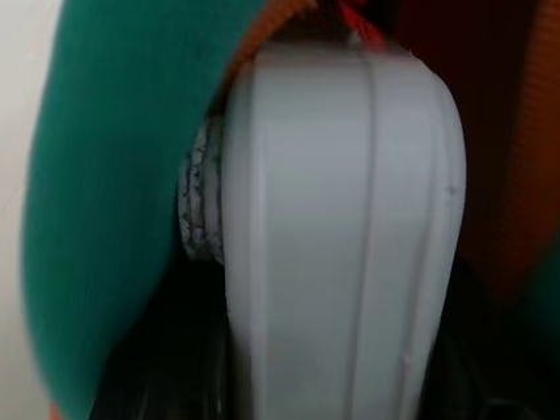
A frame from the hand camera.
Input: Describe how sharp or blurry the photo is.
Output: Quite blurry overall.
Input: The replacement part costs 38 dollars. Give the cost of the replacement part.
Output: 38 dollars
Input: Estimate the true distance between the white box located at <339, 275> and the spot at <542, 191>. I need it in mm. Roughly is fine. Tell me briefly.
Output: Straight line: 32 mm.
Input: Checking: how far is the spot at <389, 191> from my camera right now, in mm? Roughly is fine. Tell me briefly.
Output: It's about 57 mm away.
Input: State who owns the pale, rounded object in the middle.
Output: Can't tell from the photo.
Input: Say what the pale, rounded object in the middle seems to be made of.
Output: It seems to be made of smooth, hard plastic.
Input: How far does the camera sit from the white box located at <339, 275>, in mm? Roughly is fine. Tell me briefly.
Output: Close to 58 mm.
